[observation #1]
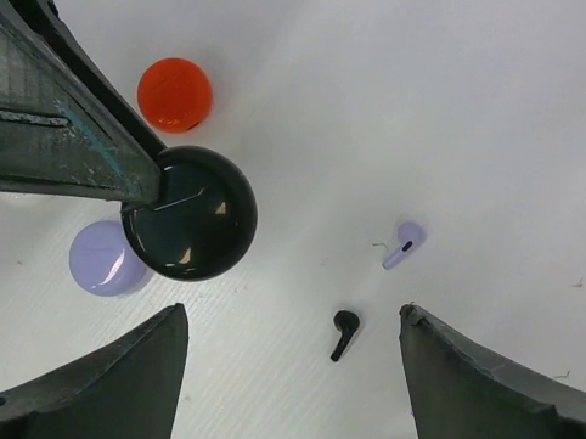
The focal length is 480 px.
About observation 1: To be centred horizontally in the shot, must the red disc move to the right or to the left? right
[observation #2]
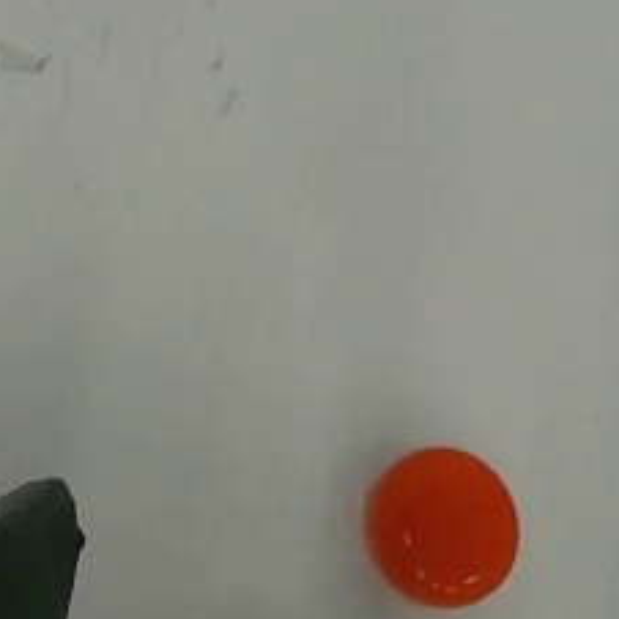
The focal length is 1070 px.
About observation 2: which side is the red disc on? right
